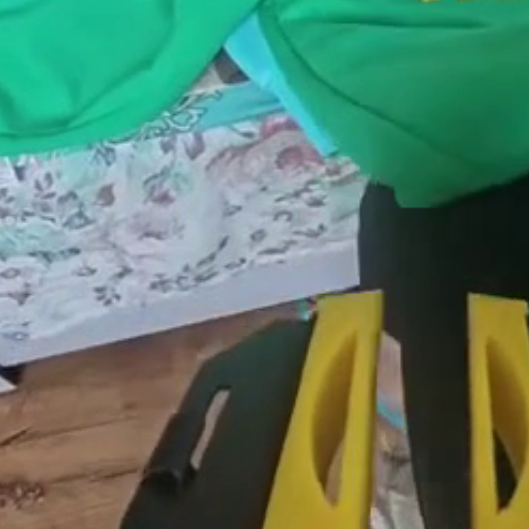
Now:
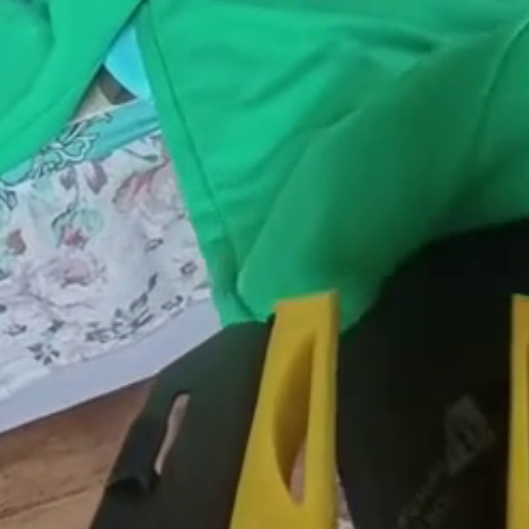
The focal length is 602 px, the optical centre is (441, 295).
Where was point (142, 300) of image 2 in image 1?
[209, 259]
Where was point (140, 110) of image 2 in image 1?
[250, 92]
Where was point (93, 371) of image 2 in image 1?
[146, 315]
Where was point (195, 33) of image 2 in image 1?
[311, 26]
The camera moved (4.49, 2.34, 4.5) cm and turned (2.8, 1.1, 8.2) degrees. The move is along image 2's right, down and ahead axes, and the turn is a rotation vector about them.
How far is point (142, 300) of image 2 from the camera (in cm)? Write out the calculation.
Match in image 1: (209, 259)
Lens distortion: too large to triangulate
Depth ≈ 58.5 cm
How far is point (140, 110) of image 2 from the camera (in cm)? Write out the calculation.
Match in image 1: (250, 92)
Lens distortion: too large to triangulate
Depth ≈ 40.4 cm
